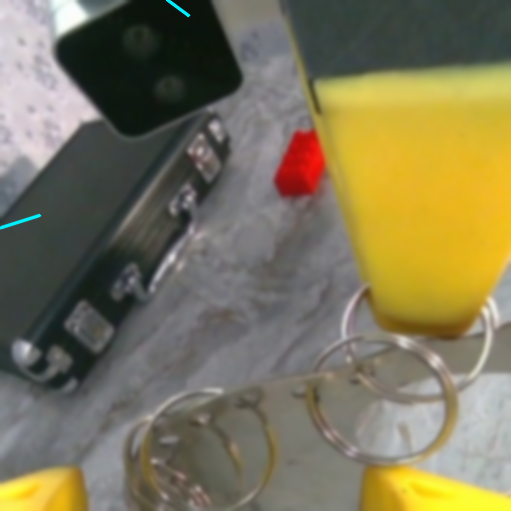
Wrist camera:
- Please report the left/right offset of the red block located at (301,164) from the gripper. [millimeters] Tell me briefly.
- From here, 68 millimeters right.
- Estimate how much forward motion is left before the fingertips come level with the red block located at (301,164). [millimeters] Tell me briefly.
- Roughly 375 millimeters.
